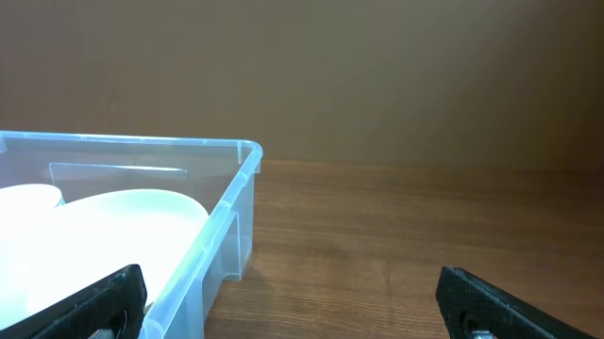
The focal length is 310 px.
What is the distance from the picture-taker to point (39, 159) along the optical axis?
15.49 inches

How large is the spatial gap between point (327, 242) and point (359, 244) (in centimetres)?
4.1

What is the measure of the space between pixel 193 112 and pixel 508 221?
0.582 m

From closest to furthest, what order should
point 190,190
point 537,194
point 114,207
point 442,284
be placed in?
point 442,284 → point 114,207 → point 190,190 → point 537,194

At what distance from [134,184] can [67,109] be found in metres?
0.412

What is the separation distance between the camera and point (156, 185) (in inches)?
15.08

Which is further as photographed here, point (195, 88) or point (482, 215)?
point (195, 88)

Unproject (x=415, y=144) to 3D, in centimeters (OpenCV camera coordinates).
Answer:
(23.1, -4.7, 60.7)

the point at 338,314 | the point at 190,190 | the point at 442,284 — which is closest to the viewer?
the point at 442,284

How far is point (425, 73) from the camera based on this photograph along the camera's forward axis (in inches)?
21.57

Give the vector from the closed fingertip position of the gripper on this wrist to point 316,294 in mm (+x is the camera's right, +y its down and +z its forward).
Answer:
(19, 101, 235)

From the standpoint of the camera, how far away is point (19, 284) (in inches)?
10.76

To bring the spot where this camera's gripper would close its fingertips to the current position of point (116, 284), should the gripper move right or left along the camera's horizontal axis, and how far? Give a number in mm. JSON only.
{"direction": "left", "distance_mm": 47}

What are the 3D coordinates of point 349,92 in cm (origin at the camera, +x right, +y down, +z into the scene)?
(9.5, -14.2, 57.5)

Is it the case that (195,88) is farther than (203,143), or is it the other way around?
(195,88)

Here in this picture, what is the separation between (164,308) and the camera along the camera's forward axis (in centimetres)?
15.4

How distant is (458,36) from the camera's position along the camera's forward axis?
20.33 inches

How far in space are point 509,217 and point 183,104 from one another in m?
0.607

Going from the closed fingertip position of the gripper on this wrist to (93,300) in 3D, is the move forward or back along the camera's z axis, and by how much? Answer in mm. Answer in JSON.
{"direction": "back", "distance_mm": 25}

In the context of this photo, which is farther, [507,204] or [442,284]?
[507,204]

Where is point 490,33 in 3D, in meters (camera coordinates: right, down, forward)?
(0.321, -0.227, 0.510)

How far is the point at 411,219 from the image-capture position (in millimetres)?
452

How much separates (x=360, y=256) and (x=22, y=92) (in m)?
0.760

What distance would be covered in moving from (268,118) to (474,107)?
39.0cm

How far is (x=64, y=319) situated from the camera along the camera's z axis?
0.062 metres

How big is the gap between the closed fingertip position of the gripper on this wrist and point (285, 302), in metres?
0.249

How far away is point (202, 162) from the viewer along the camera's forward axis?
1.192ft
